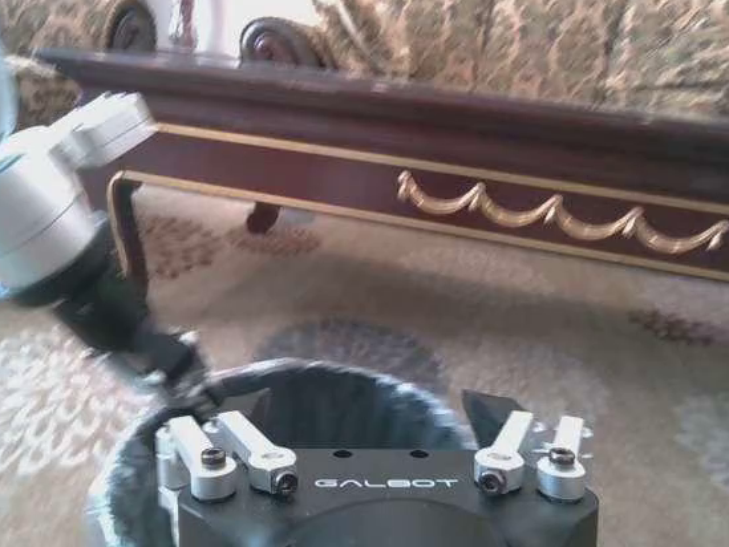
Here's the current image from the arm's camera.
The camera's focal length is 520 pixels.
Q: Looking at this photo, what's the depth of the spot at pixel (502,373)?
A: 102.8 centimeters
Q: What's the depth to the spot at pixel (537,25)?
A: 222.4 centimeters
Q: Am I right that the spot at pixel (94,121) is closer to the camera than the spot at pixel (436,165), or not?
A: yes
Q: Which is at a greater distance from the camera, the spot at pixel (697,373) or the spot at pixel (526,310)?
A: the spot at pixel (526,310)
Q: Report the point-to-point distance between the spot at pixel (94,121) and the spot at pixel (526,310).
A: 120.4 centimeters
Q: The spot at pixel (697,373) from the spot at pixel (616,276), distance?
A: 57.6 centimeters
Q: The spot at pixel (616,276) — depth?
A: 165.7 centimeters
